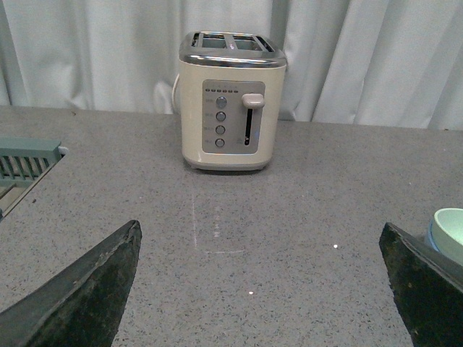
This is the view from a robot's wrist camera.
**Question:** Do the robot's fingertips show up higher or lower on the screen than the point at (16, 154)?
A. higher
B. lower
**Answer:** B

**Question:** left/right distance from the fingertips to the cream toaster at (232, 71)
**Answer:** 8 mm to the left

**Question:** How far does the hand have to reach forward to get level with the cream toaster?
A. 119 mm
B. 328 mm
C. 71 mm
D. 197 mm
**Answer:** B

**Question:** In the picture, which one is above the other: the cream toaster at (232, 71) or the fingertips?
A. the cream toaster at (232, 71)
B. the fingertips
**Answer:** A

